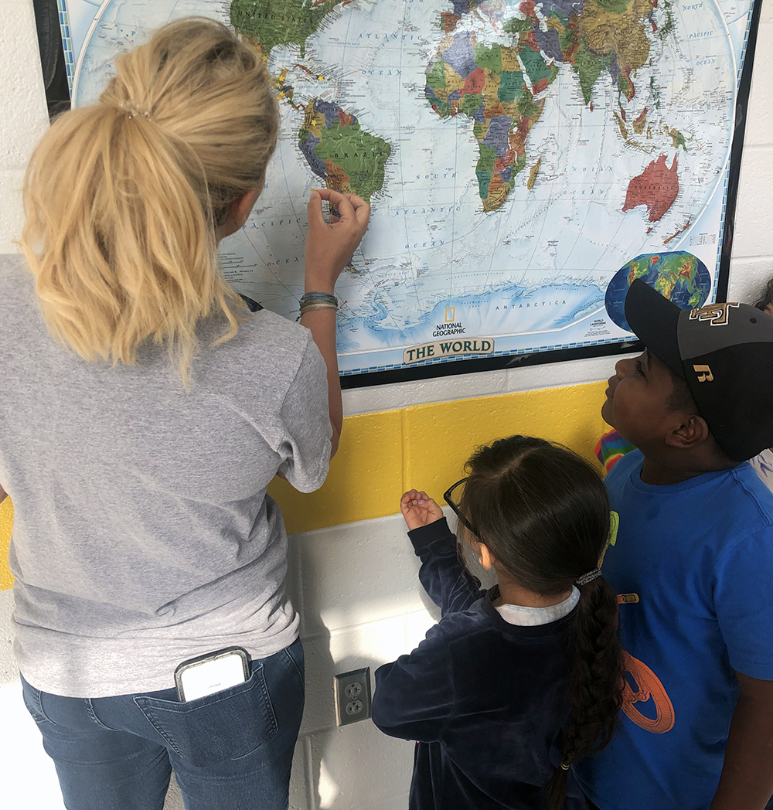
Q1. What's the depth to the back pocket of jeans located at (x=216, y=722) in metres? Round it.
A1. 1.1 metres

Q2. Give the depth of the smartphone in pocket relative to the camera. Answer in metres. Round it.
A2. 1.1 metres

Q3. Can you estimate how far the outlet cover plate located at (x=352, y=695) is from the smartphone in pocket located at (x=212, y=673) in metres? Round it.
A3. 0.5 metres

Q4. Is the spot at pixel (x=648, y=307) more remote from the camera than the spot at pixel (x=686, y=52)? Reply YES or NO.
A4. NO

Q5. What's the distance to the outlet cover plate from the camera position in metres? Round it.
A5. 1.5 metres

